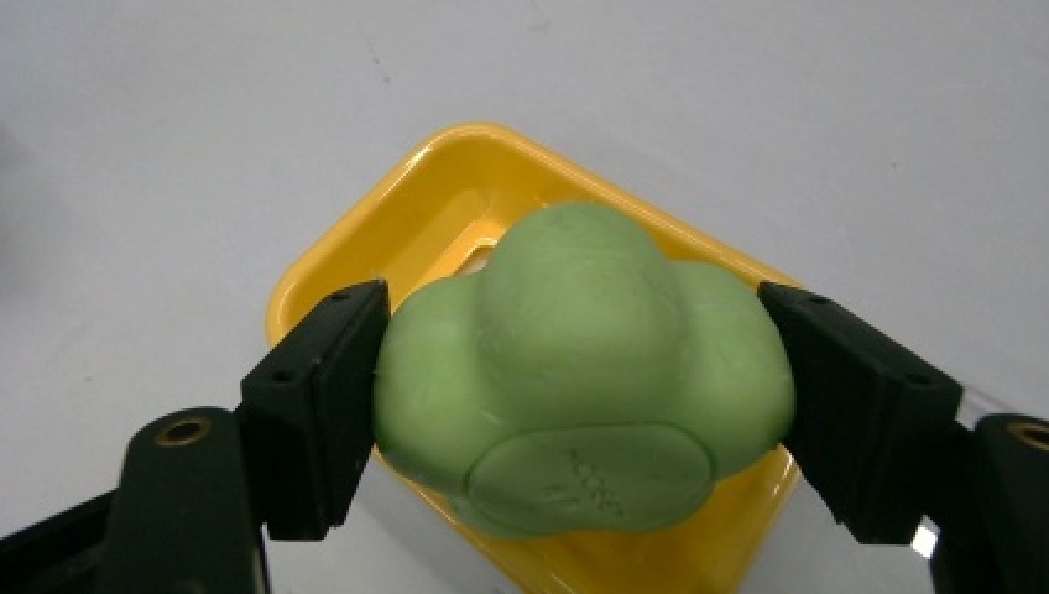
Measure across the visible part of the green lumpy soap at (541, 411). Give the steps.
True size ≈ 5.6 cm
Endpoints: (431, 487), (738, 278)
Apparent size = √((738 - 431)² + (487 - 278)²) = 371 px
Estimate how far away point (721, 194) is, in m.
0.188
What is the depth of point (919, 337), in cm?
15.7
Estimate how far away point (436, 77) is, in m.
0.226
